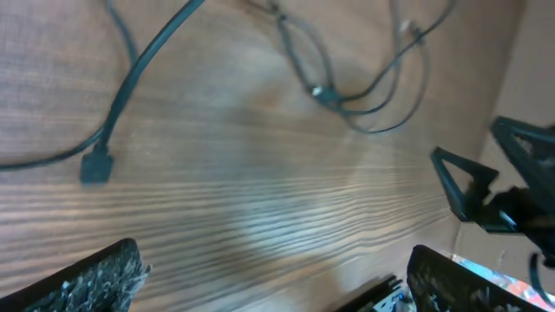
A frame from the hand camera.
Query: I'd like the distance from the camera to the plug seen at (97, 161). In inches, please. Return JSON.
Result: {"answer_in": 6.8}
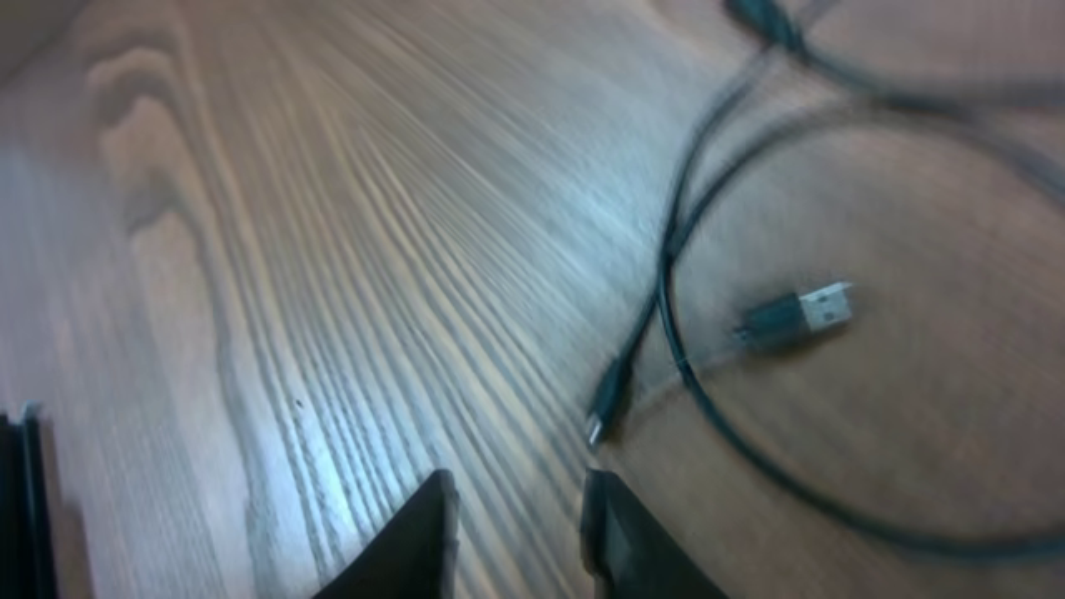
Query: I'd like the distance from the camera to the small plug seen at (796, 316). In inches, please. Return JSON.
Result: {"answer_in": 6.5}
